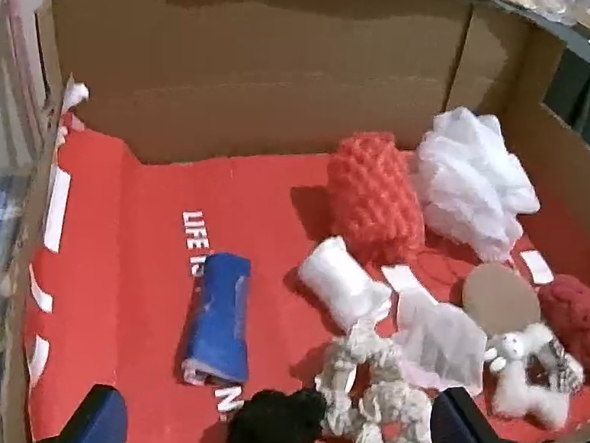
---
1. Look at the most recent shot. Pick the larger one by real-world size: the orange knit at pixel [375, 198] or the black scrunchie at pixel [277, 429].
The orange knit.
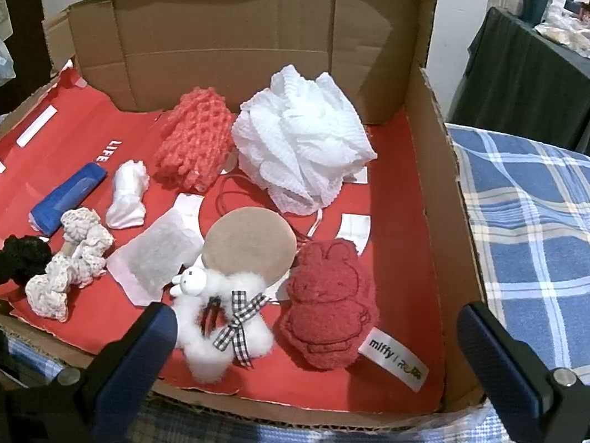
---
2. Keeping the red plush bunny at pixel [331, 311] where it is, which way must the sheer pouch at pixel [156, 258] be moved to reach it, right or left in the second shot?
Right.
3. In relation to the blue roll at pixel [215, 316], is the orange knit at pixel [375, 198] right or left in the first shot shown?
Right.
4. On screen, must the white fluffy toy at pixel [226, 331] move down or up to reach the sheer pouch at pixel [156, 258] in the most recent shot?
Up.
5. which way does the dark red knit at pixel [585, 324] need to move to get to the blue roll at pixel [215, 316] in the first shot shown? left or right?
Left.
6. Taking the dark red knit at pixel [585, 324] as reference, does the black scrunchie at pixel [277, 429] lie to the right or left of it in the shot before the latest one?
Left.
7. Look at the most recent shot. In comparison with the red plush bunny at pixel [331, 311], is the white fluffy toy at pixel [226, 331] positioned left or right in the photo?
Left.
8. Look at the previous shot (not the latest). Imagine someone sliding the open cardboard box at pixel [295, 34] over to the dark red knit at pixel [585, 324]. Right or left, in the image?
Right.
